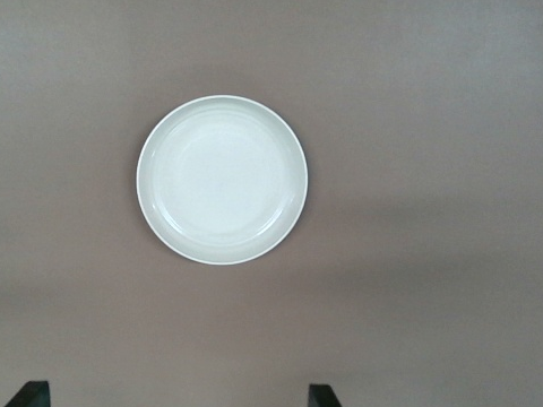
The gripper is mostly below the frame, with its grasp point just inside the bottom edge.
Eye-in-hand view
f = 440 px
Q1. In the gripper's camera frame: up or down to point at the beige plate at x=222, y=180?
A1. up

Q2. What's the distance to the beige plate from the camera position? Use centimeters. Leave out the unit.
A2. 52.6

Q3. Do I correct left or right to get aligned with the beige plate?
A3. right

